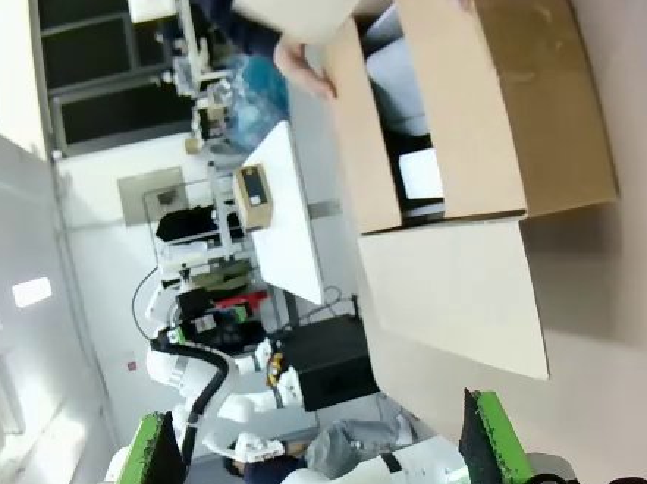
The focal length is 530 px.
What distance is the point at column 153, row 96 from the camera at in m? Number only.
5.30
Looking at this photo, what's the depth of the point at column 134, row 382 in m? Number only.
5.11
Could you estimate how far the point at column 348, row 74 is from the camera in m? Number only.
0.60
